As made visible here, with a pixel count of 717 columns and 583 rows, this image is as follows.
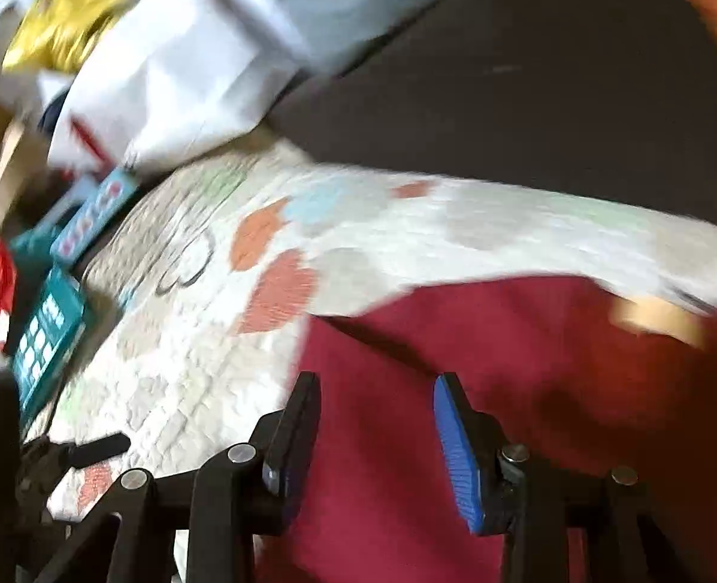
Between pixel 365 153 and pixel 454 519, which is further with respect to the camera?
pixel 365 153

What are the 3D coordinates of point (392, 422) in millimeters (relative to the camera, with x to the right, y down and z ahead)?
(18, 70, 190)

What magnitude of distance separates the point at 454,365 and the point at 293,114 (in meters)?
0.440

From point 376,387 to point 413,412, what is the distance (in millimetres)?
26

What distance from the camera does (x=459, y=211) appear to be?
0.307 m

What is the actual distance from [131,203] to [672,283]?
73.3 cm

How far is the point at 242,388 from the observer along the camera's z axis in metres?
0.297

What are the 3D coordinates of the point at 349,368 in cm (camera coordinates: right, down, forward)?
(-0.5, 4.5, 21.5)

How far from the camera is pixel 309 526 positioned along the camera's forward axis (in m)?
0.168

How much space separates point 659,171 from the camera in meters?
0.204

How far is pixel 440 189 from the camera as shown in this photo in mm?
344

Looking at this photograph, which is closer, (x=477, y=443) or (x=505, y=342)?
(x=477, y=443)

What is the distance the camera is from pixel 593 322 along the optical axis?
0.178 meters

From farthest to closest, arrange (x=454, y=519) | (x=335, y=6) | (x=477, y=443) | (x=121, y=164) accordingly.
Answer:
(x=121, y=164) → (x=335, y=6) → (x=454, y=519) → (x=477, y=443)

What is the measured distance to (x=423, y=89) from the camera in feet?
1.041

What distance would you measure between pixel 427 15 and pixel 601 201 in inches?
8.77

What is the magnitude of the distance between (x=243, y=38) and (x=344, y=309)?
481mm

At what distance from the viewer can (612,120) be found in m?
0.209

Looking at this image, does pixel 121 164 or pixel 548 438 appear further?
pixel 121 164

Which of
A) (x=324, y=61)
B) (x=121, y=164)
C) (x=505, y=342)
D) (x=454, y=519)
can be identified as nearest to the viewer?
(x=454, y=519)

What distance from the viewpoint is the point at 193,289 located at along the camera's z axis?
1.368 feet

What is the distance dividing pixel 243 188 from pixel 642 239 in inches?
20.24

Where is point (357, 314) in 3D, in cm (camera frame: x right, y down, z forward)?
(0.0, 1.7, 27.4)
